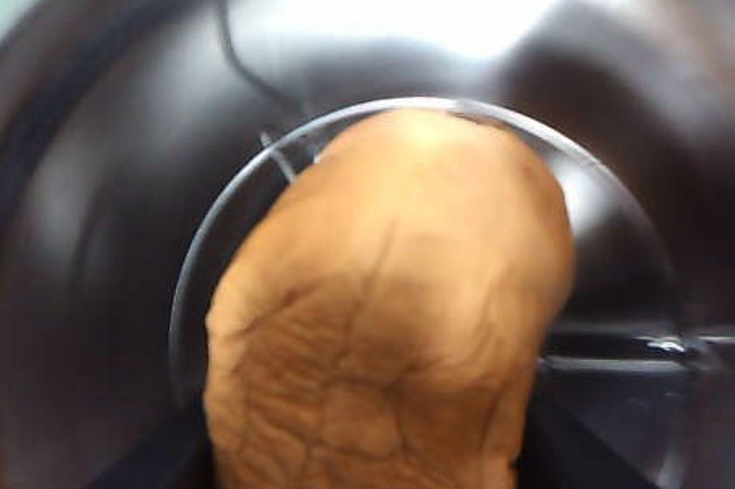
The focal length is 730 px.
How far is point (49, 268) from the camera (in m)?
0.162
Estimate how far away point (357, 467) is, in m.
0.090
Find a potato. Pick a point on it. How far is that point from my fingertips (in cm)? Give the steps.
Where the fingertips would meet: at (366, 399), depth ≈ 12.3 cm
Potato: at (382, 315), depth ≈ 8.9 cm
Ahead = object depth - fingertip depth = 8.9 - 12.3 = -3.4 cm
Right of the fingertips ≈ 0.2 cm
Down from the fingertips ≈ -1.9 cm
Distance = √(ahead² + right² + down²) = √((-3.4)² + 0.2² + (-1.9)²) = 3.9 cm
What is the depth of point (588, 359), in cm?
14.5
